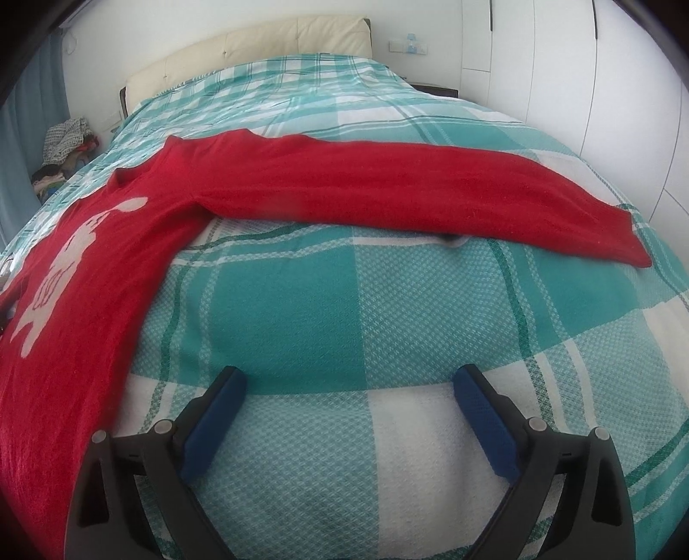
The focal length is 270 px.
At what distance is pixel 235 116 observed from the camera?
467 millimetres

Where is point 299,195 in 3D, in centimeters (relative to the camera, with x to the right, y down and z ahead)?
(-3.0, -6.2, 15.3)

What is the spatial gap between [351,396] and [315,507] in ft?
0.145

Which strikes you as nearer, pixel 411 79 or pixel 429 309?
pixel 429 309

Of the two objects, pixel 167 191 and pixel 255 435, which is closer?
pixel 255 435

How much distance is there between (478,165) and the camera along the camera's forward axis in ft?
0.504

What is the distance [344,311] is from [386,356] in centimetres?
2.4

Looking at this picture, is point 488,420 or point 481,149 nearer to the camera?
point 488,420

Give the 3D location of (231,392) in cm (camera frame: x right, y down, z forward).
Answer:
(-4.3, 3.6, 8.7)

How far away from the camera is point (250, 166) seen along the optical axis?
0.634 feet

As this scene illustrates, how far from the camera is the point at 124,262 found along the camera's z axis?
0.409 ft

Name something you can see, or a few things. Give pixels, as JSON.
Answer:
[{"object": "cream headboard", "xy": [259, 48]}]

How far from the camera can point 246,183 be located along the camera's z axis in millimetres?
170

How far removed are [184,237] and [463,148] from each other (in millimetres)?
215

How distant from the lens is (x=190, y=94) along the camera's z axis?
902 millimetres

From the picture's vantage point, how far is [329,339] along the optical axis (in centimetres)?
10.1

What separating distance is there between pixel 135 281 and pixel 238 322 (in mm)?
76

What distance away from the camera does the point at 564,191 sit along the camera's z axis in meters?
0.135
